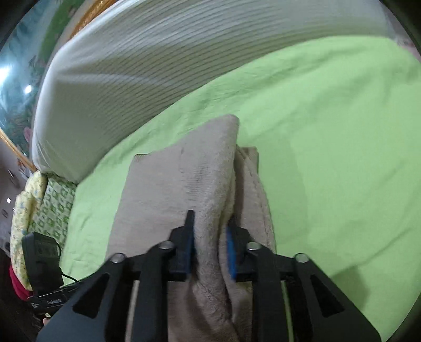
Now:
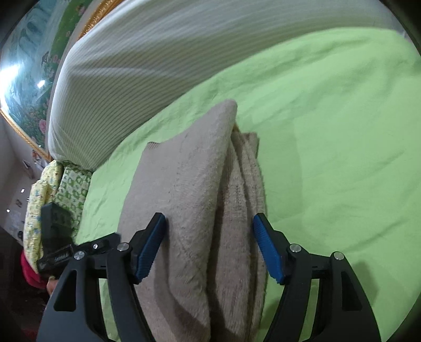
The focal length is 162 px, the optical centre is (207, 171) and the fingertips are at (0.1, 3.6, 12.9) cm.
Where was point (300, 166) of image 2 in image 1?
[304, 182]
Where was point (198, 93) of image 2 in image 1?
[188, 103]
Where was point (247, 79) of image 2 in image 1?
[241, 88]
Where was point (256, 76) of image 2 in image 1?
[250, 85]
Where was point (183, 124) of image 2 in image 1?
[173, 136]
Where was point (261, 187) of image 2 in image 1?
[266, 205]
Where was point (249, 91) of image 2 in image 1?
[244, 102]
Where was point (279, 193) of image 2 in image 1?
[283, 213]
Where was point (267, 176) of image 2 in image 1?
[270, 194]
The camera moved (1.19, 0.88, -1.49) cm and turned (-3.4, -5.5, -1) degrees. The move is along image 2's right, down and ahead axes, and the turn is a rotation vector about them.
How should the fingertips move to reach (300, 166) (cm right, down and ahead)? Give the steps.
Match in image 1: (304, 182)
Lens distortion: too large to triangulate
Depth ≈ 13.3 cm
Right of the camera ≈ 8.6 cm
Down from the camera ≈ -0.5 cm
Offset = (right, down, depth) - fingertips = (8.6, -0.5, 13.3) - (0.1, 3.6, 12.9) = (8.5, -4.1, 0.4) cm
Would closing now pinch that exact spot? no
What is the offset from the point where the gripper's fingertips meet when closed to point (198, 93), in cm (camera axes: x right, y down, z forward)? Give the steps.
Match in image 1: (188, 103)
Lens distortion: small
Without the rotation = (188, 103) rotated by (3.4, 5.5, 1) degrees = (205, 92)
Parallax in x = 205 - 198 = 7 px, too small to triangulate
Depth ≈ 29.3 cm
Right of the camera ≈ -1.9 cm
Down from the camera ≈ -15.5 cm
Offset = (right, down, depth) - fingertips = (-1.9, -15.5, 29.3) - (0.1, 3.6, 12.9) = (-2.0, -19.1, 16.4) cm
Would closing now pinch that exact spot? no
